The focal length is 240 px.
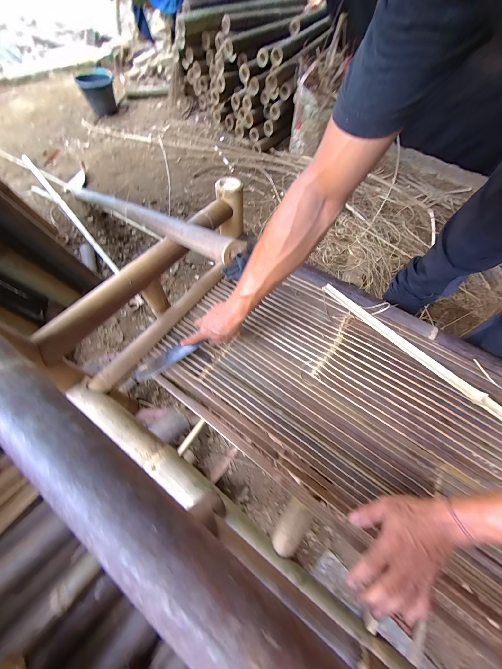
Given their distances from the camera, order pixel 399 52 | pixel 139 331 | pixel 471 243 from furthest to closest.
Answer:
pixel 139 331
pixel 471 243
pixel 399 52

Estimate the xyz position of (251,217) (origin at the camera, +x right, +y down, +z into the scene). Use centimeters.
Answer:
(0.5, -67.8, 138.2)

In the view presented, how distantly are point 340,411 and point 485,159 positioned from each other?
2.18 meters

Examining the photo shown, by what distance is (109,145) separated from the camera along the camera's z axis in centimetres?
165.5

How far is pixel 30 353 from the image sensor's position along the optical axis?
40.9cm

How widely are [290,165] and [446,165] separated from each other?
1047mm

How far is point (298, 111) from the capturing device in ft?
4.64

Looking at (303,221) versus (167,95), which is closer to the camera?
(303,221)

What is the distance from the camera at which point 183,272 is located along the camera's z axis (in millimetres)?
1140

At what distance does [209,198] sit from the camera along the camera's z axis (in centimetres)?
143.5

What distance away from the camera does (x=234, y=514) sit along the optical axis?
0.43m

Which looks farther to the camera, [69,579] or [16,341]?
[69,579]

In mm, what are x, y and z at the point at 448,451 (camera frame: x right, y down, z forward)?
(399, 236, 480)

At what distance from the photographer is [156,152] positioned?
5.291 ft

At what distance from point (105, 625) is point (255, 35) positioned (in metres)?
2.81

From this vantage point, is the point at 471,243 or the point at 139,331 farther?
the point at 139,331

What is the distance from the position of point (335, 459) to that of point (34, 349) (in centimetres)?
59.3

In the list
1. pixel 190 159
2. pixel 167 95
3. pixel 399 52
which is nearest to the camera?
pixel 399 52

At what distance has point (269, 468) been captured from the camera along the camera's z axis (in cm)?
44.1

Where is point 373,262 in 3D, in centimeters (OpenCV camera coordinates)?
(59.0, -34.7, 114.6)

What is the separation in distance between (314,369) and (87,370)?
29.44 inches

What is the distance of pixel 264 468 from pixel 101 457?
0.29 meters

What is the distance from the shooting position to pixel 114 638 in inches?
19.25
